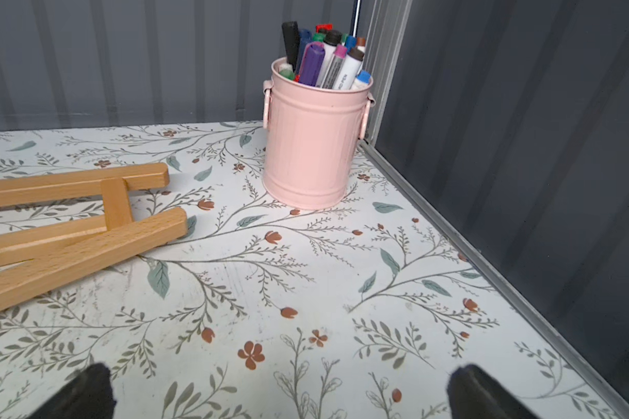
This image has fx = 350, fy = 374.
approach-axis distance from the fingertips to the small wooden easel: 5.0 inches
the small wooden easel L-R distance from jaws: 6.0 inches to the left
